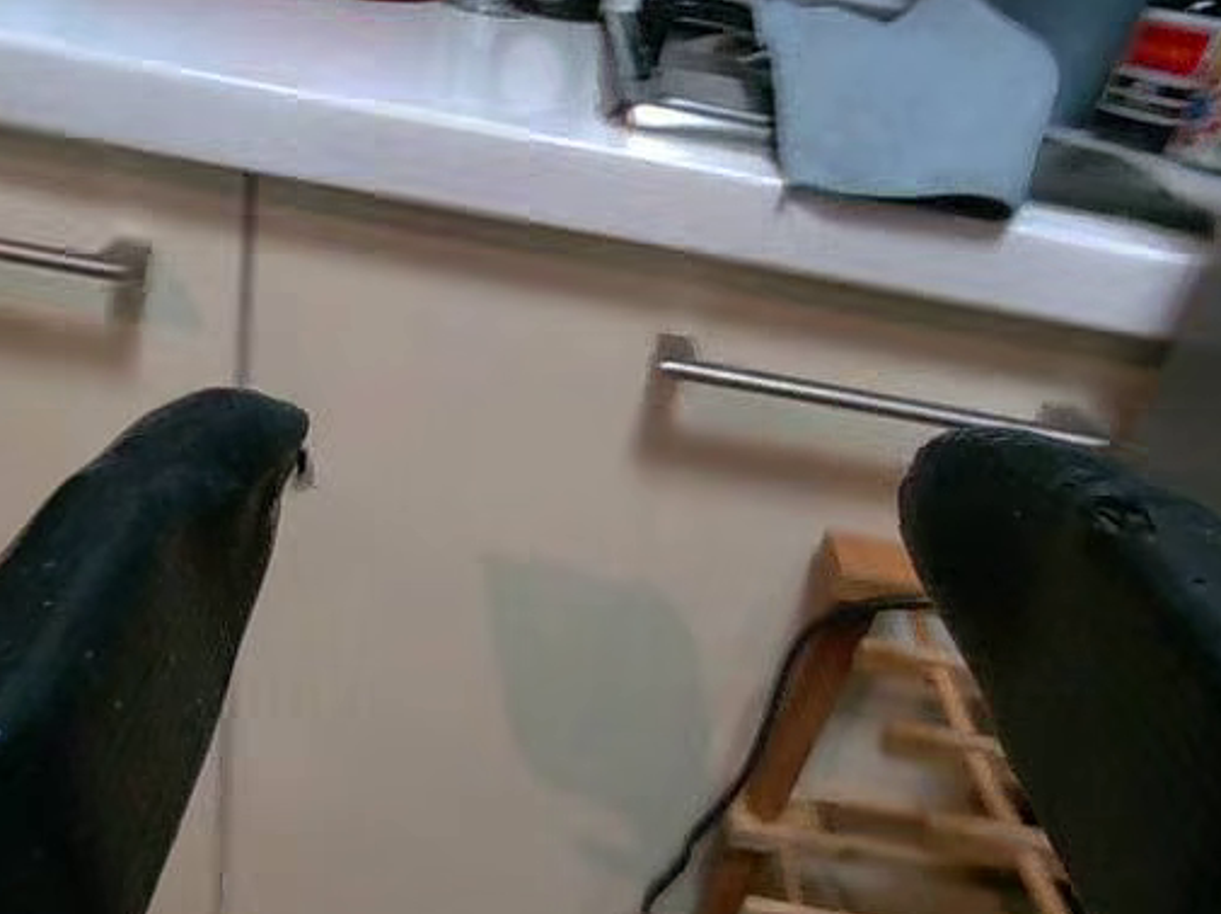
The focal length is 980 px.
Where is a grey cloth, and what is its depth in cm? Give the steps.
Pixel: (924, 105)
Opposite edges: (777, 99), (1052, 99)
Size in the image = 1052 - 777 = 275 px
Physical size ≈ 12.3 cm
Distance = focal length × physical size / size in the image = 980 × 12.3 / 275 = 43.8 cm
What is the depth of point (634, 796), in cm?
53.9
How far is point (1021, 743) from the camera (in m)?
0.084
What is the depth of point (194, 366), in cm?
45.0
